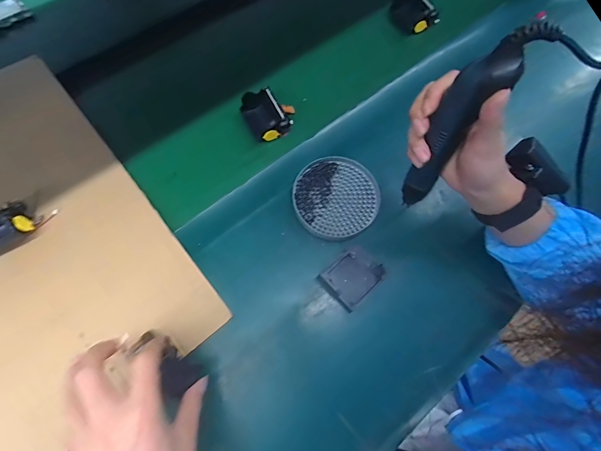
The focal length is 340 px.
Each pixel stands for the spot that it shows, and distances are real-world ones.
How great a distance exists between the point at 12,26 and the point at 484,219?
31.20 inches

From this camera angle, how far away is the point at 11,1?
1.920 ft

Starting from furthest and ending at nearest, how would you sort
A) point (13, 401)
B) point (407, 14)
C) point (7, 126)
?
point (407, 14)
point (7, 126)
point (13, 401)

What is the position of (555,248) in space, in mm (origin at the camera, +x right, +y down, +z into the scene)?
(271, 24, 360)

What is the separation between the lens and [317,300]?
418 mm

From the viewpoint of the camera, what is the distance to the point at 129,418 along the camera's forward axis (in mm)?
259

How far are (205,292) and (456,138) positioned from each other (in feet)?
1.066

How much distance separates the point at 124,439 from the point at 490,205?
0.392 m

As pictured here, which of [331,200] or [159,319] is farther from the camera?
[331,200]

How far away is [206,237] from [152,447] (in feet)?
0.763

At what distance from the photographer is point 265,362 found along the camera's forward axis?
1.317 feet

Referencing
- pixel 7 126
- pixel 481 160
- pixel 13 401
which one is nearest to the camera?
pixel 481 160

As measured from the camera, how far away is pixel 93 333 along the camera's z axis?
39.4 cm

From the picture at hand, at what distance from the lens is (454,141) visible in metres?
0.319

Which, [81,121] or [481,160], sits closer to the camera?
[481,160]

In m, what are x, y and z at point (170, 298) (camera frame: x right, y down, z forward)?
(-0.160, 0.090, 0.415)

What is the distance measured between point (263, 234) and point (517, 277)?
0.316 m

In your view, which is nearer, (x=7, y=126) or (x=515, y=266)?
(x=515, y=266)

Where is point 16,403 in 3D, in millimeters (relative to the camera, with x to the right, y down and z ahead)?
(-308, 193, 366)

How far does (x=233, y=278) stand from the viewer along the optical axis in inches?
16.55

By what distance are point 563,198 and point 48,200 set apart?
2.084 feet

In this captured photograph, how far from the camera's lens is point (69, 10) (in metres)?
0.603

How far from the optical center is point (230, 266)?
425mm
